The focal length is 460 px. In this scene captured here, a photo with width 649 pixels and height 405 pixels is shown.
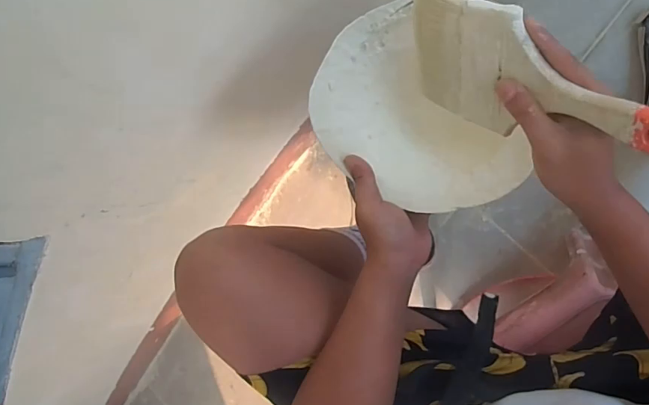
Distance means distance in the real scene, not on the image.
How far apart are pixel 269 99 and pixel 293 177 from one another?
28.0 cm

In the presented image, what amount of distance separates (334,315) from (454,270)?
1.319 ft

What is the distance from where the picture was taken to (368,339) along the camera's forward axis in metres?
0.383

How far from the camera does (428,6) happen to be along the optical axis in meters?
0.297

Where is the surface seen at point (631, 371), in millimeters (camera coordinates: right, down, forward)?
(285, 178, 356)

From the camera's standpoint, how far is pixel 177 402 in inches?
41.34

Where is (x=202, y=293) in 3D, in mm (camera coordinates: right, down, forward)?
(-117, 85, 417)

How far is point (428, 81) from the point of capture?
34.4 centimetres

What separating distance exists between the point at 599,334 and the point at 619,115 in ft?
0.941

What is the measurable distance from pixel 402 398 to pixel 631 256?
25.2 cm

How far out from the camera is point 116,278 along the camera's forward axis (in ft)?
2.061

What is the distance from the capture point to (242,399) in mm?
971

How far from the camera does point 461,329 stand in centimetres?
48.1

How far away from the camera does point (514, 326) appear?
0.547 m

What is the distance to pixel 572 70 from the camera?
0.253 m

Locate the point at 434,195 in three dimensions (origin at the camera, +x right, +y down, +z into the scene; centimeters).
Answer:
(10.2, -0.6, 41.9)
